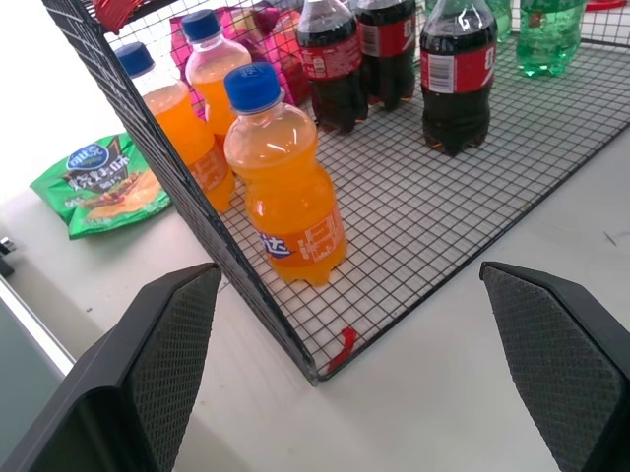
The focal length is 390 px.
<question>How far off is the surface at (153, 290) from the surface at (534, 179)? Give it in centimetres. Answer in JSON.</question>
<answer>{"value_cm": 32.3}</answer>
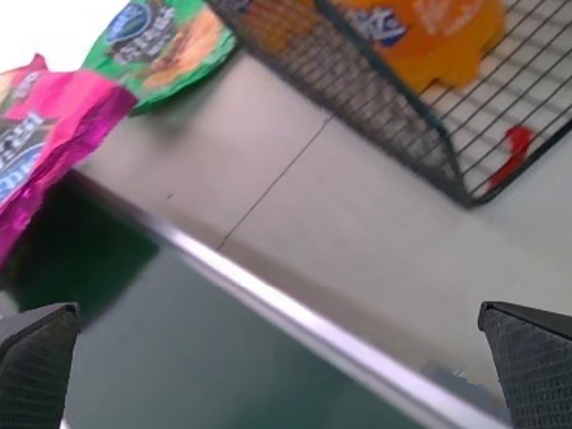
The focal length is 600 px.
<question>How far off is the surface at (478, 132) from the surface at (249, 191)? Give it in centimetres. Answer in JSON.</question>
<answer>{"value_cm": 13.2}</answer>
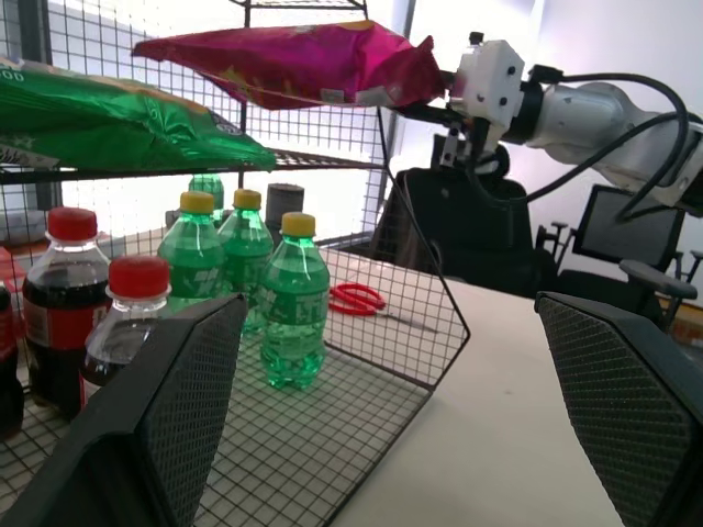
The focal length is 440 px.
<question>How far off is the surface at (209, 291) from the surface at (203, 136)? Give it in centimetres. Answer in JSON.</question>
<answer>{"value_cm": 21.7}</answer>
